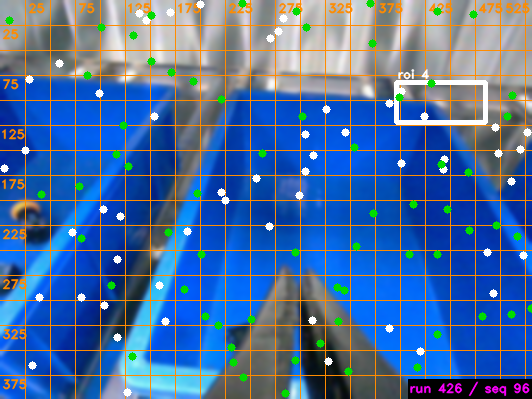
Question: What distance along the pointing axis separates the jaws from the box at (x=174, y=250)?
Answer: 0.187 meters

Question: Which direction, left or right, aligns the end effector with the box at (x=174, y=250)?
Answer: left

